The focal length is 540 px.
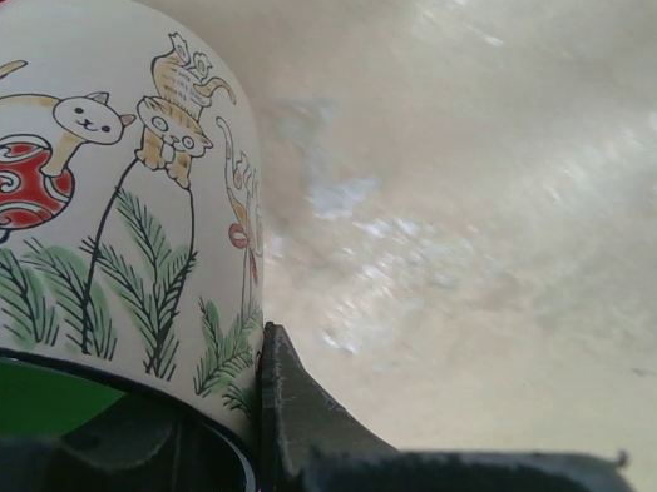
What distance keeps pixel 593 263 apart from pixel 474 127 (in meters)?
0.082

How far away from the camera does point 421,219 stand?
0.246 metres

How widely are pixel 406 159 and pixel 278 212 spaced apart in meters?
0.062

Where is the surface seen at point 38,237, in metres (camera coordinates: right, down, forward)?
(-0.046, -0.001, 0.081)

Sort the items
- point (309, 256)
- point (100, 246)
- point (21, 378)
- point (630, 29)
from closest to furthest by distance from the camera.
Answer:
point (100, 246) → point (21, 378) → point (630, 29) → point (309, 256)

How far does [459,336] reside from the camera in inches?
10.64

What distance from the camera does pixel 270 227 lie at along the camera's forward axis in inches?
9.99

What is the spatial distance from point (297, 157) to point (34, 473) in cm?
21.5

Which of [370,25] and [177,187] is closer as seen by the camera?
[177,187]

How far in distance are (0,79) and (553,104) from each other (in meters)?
0.196

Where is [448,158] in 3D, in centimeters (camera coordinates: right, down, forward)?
(5.0, -3.7, 23.3)

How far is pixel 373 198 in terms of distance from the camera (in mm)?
244

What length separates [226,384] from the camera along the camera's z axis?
97 mm

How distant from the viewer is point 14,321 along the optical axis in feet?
0.236

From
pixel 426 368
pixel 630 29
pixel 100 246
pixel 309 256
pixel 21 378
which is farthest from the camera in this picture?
pixel 426 368

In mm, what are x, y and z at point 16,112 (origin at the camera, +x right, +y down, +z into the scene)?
(-59, -25, 95)

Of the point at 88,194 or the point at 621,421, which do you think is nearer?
the point at 88,194

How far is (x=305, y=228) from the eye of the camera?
252 mm

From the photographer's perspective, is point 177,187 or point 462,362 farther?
point 462,362

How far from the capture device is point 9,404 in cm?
13.3

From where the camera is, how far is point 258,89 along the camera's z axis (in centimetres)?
22.7

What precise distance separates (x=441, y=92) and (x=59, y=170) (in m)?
0.168

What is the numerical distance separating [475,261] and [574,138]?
0.065 m
